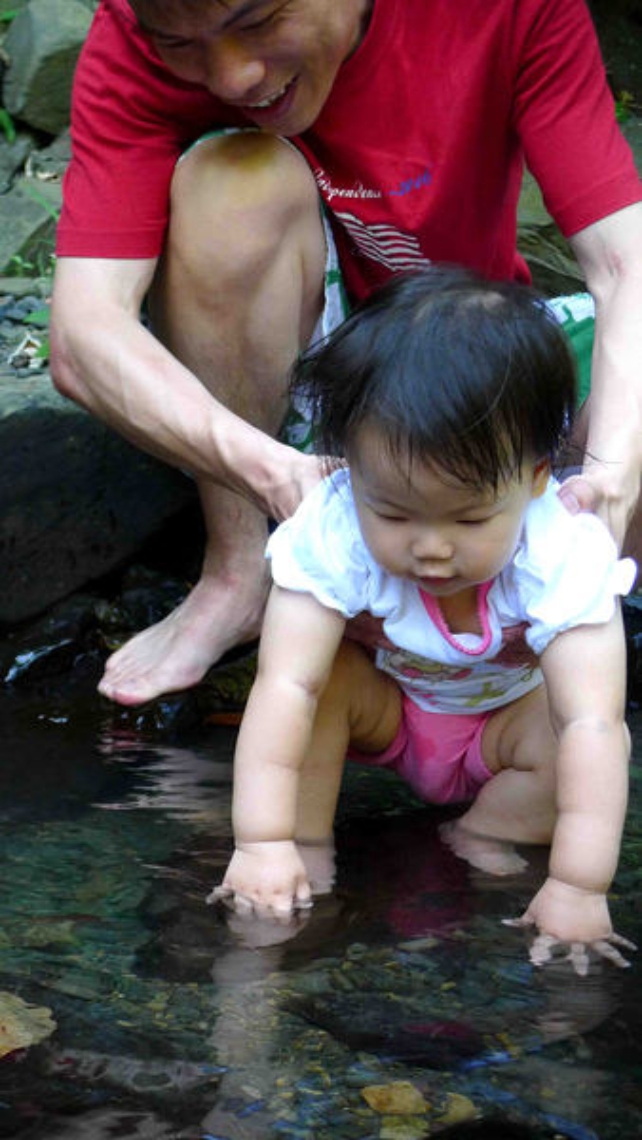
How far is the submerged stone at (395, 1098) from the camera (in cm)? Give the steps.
Opposite edges: (362, 1098), (425, 1098)
Actual size ≈ 6.7 cm
Size in the image = 425 - 362 = 63 px
Focal length ≈ 1400 px
Depth = focal length * actual size / size in the image = 1400 * 6.7 / 63 = 148.9 cm
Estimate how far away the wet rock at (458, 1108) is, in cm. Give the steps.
Opposite edges: (442, 1115), (476, 1114)
Actual size ≈ 3.5 cm
Size in the image = sqrt((476 - 442)^2 + (1115 - 1114)^2) = 34 px
Depth = focal length * actual size / size in the image = 1400 * 3.5 / 34 = 144.1 cm
